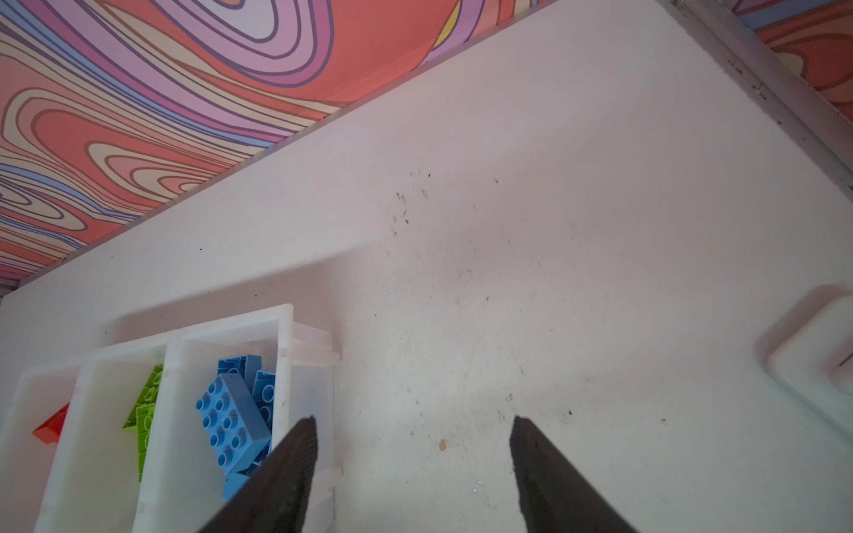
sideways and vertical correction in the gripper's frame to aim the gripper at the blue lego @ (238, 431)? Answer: It's 4.9 inches left and 4.6 inches down in the gripper's frame.
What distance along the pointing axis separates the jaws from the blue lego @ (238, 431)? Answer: It's 3.4 inches.
